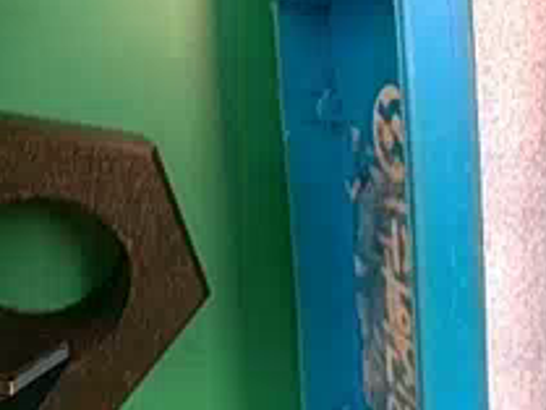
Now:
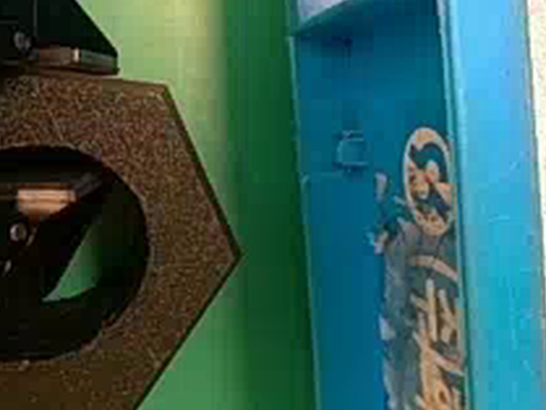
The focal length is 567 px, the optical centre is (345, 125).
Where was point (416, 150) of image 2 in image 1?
[383, 105]
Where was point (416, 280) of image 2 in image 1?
[383, 220]
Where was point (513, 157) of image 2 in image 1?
[455, 111]
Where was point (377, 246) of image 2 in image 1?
[352, 193]
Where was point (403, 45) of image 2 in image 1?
[373, 13]
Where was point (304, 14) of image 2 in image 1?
out of view
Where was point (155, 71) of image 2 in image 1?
[151, 35]
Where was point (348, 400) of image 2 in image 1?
[326, 328]
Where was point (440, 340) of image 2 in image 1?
[402, 271]
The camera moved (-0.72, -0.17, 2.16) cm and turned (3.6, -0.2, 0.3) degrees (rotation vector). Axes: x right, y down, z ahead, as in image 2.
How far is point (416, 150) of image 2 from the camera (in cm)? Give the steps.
Match in image 1: (383, 105)
Lens distortion: small
Without the rotation = (383, 105) rotated by (-3.6, 0.2, -0.3) degrees = (385, 140)
Disparity in x = 385 - 416 = -31 px
Pixels from centre = 385 - 345 = 40 px
Depth = (focal length * move right - pixels from centre * move ahead) / disparity = (567 * (-0.72) - 40 * 2.16) / (-31) = (-408.24 - 86.4) / (-31) = -494.64 / (-31) = 16.0 cm
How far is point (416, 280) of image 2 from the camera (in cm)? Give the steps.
Match in image 1: (383, 220)
Lens distortion: small
Without the rotation = (383, 220) rotated by (-3.6, 0.2, -0.3) degrees = (386, 257)
Disparity in x = 386 - 416 = -30 px
Pixels from centre = 386 - 345 = 41 px
Depth = (focal length * move right - pixels from centre * move ahead) / disparity = (567 * (-0.72) - 41 * 2.16) / (-30) = (-408.24 - 88.56) / (-30) = -496.8 / (-30) = 16.6 cm
